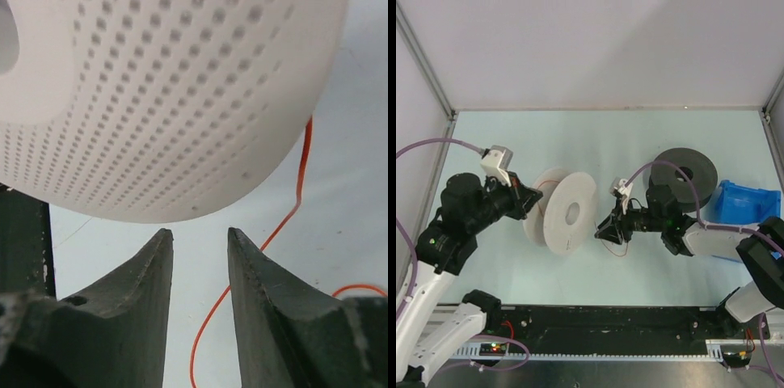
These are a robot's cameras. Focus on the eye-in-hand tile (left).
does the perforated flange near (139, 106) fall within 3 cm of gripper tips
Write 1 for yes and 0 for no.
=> 0
